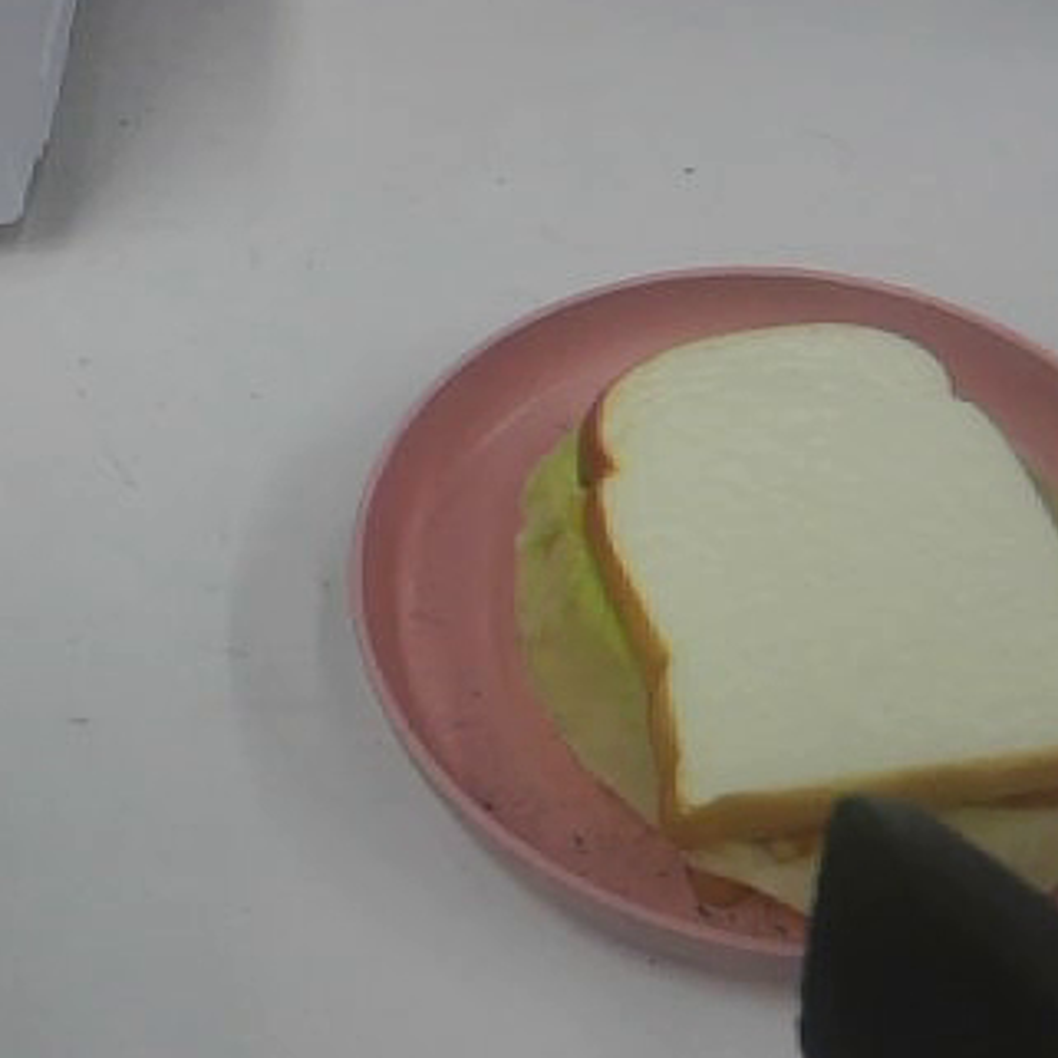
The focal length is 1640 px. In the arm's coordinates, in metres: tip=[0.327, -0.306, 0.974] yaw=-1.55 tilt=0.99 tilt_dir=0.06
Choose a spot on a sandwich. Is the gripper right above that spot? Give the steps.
Sandwich: at (848, 571)
Going straight down, the gripper lands: below the image
Offset right in the image ≈ 0.106 m
Offset up in the image ≈ 0.162 m
Image right, in the arm's axes = (cos(yaw), sin(yaw)) = (cos(-1.55), sin(-1.55)) = (0.021, -1.000)
Image up, in the arm's axes = (-sin(yaw), cos(yaw)) = (1.000, 0.021)
Move = offset right * image right + offset up * image up = 0.106 * (0.021, -1.000) + 0.162 * (1.000, 0.021) = (0.164, -0.103) m
Goal = tip + move = (0.327, -0.306) + (0.164, -0.103) = (0.491, -0.409) m
Distance to move = sqrt(0.164^2 + (-0.103)^2) = 0.194 m
Lined up (within 0.02 m)? 0.194 >= 0.02, so no
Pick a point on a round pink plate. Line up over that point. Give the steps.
Round pink plate: at (440, 565)
Going straight down, the gripper lands: below the image
Offset right in the image ≈ 0.014 m
Offset up in the image ≈ 0.199 m
Image right, in the arm's axes = (cos(yaw), sin(yaw)) = (cos(-1.55), sin(-1.55)) = (0.021, -1.000)
Image up, in the arm's axes = (-sin(yaw), cos(yaw)) = (1.000, 0.021)
Move = offset right * image right + offset up * image up = 0.014 * (0.021, -1.000) + 0.199 * (1.000, 0.021) = (0.199, -0.010) m
Goal = tip + move = (0.327, -0.306) + (0.199, -0.010) = (0.526, -0.316) m
Distance to move = sqrt(0.199^2 + (-0.010)^2) = 0.199 m
Lined up already (within 0.02 m)? 0.199 >= 0.02, so no
